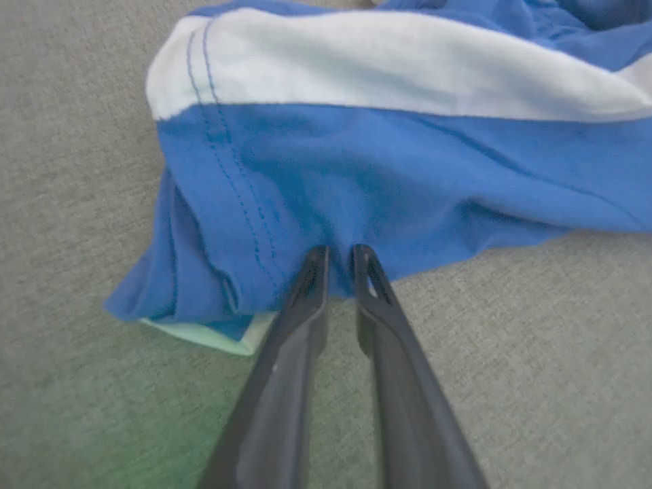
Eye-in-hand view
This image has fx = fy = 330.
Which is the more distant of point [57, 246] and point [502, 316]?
point [502, 316]
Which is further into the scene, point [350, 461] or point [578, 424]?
point [578, 424]
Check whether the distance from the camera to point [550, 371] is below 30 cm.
Yes
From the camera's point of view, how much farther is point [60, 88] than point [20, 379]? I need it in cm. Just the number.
2.6
